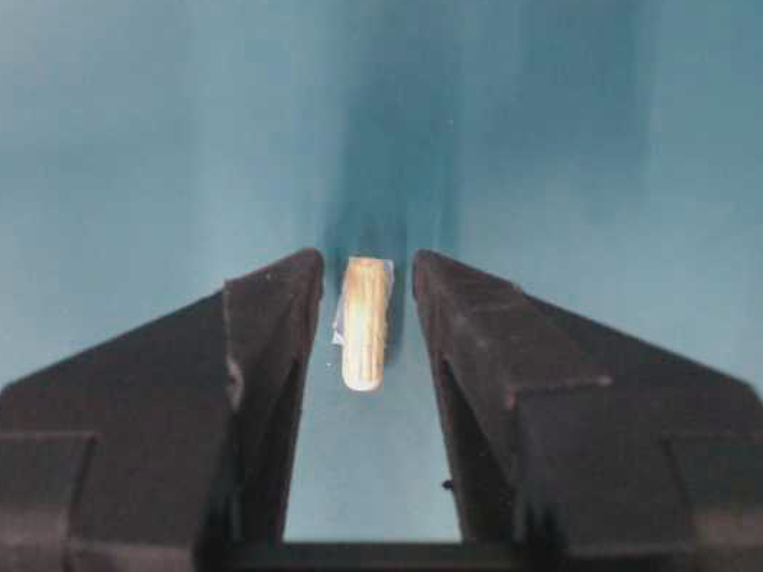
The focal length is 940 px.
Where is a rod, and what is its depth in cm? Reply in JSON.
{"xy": [367, 319], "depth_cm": 17.0}
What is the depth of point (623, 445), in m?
0.08
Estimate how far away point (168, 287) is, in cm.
18.7
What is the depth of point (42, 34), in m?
0.17
